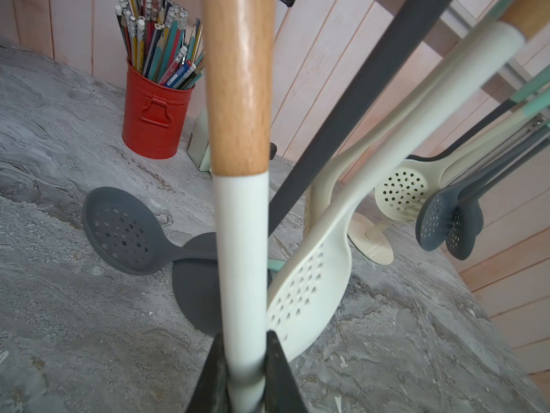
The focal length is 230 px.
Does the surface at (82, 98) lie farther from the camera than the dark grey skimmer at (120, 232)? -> Yes
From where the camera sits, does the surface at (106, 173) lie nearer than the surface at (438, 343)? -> Yes
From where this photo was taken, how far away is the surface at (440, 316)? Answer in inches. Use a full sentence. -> The estimated depth of the surface at (440, 316) from the camera is 19.9 in.
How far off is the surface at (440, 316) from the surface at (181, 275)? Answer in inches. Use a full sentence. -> In the real scene, the surface at (181, 275) and the surface at (440, 316) are separated by 20.6 in, point to point.
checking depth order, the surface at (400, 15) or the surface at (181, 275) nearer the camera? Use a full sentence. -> Of the surface at (181, 275) and the surface at (400, 15), the one nearer the lens is the surface at (400, 15).
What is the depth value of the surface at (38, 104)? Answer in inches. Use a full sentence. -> By my estimate, the surface at (38, 104) is 12.1 in from the camera.
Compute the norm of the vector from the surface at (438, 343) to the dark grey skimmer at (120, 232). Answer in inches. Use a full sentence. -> In the real scene, the surface at (438, 343) and the dark grey skimmer at (120, 232) are separated by 21.3 in, point to point.
